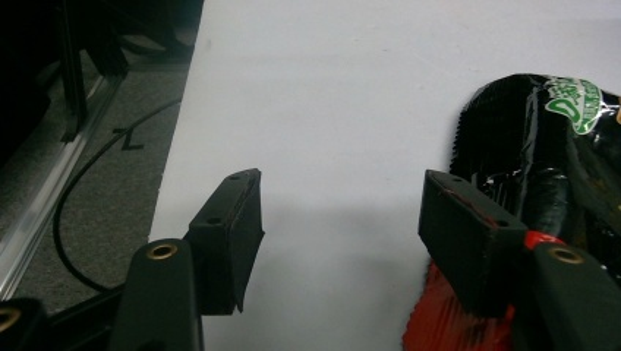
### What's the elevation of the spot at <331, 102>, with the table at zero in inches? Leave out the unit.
0.0

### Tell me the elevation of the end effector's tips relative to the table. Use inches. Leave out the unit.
0.7

